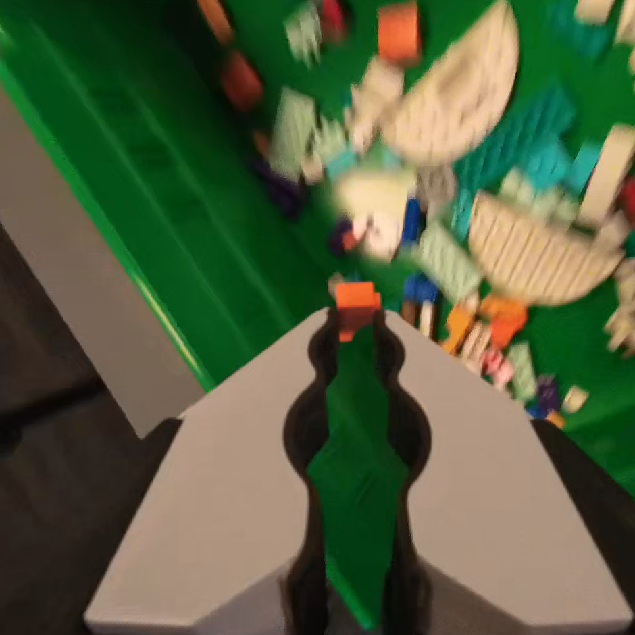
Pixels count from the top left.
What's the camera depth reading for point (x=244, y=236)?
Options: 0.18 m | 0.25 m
0.25 m
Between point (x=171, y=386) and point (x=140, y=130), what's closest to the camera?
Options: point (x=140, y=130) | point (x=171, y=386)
point (x=140, y=130)
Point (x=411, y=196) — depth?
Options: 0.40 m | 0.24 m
0.24 m
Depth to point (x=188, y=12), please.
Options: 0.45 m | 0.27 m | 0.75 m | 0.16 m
0.27 m
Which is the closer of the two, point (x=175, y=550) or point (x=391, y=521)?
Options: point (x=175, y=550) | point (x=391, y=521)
point (x=175, y=550)
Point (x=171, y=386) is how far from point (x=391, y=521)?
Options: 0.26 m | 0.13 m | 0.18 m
0.18 m
